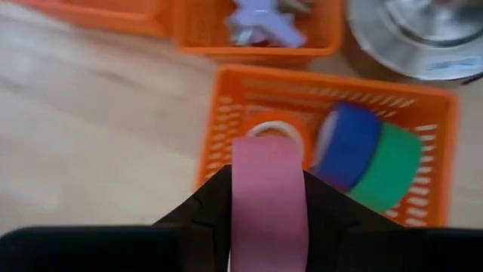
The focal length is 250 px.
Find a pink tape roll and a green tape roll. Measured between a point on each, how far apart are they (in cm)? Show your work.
Pink tape roll: at (269, 203), depth ≈ 7.9 cm
Green tape roll: at (381, 188), depth ≈ 14.6 cm
Gap in the image plane ≈ 7.6 cm
Depth gap = 14.6 − 7.9 = 6.7 cm
Straight-line distance = √(gap in the image plane² + depth gap²) = √(7.6² + 6.7²) = 10.1 cm
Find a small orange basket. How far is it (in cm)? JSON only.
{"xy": [201, 31], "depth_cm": 20.4}
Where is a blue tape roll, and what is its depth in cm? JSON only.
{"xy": [348, 143], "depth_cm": 14.9}
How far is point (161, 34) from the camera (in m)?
0.218
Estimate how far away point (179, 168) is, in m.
0.224
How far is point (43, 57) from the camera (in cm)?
25.4
